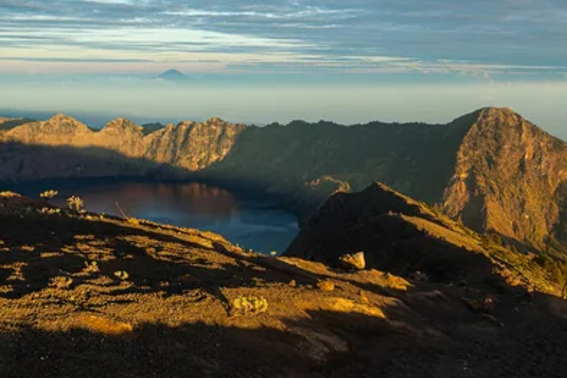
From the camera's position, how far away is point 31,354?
17.8m

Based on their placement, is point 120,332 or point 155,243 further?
point 155,243

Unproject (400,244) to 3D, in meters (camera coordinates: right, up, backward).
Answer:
(18.16, -8.61, -74.44)

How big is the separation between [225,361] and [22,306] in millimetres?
8652

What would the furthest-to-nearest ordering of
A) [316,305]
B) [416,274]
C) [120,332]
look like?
[416,274]
[316,305]
[120,332]

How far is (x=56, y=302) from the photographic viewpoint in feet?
72.6

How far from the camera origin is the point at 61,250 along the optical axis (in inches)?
1271

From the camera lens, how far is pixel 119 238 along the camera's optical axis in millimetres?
37418

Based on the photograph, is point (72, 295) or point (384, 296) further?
point (384, 296)

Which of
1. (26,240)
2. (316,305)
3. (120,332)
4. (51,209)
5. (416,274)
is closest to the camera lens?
(120,332)

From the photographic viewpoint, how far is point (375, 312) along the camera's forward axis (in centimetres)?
3108

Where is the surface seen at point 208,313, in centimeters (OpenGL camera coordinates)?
(-356, -603, -2430)

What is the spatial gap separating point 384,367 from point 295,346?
16.0 feet

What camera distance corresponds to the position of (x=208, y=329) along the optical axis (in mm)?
22861

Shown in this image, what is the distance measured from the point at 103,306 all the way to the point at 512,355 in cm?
2414

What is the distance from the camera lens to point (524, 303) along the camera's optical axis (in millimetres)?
43184

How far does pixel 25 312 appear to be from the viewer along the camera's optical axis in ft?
67.9

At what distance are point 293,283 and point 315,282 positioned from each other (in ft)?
9.04

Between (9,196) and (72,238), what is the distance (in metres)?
24.1

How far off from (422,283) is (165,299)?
28.7 m

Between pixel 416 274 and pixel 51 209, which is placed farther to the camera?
pixel 416 274

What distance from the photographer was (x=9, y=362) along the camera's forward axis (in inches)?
668

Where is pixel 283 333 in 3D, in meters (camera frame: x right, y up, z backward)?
(0.07, -7.17, -24.58)
